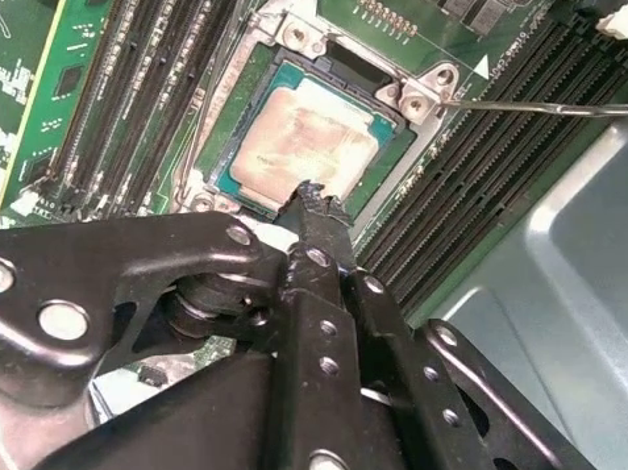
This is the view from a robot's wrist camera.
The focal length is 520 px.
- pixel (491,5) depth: 164 mm
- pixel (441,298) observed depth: 233 mm
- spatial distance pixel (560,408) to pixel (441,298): 76 mm
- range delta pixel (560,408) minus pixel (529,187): -41 mm
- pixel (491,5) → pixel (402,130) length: 48 mm
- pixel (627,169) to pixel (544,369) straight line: 75 mm
